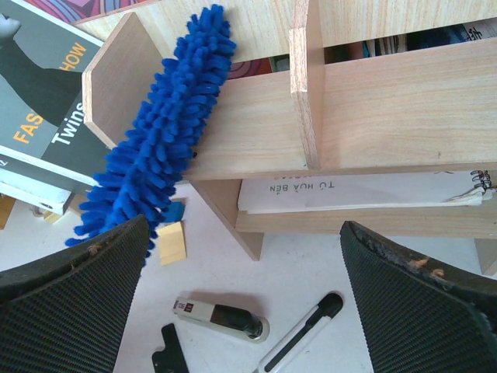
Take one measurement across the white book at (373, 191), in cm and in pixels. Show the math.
True span: about 28.5 cm
Opposite edges: (239, 196), (488, 187)
Apparent span = sqrt((488 - 239)^2 + (196 - 187)^2) = 249 px
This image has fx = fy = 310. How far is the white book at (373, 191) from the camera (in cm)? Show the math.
Depth = focal length * true span / apparent span = 310 * 28.5 / 249 = 35.5 cm
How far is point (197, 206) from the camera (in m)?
0.621
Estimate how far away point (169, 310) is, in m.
0.515
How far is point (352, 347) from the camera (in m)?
0.404
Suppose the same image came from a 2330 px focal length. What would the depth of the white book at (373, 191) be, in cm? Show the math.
Depth = focal length * true span / apparent span = 2330 * 28.5 / 249 = 266.7 cm
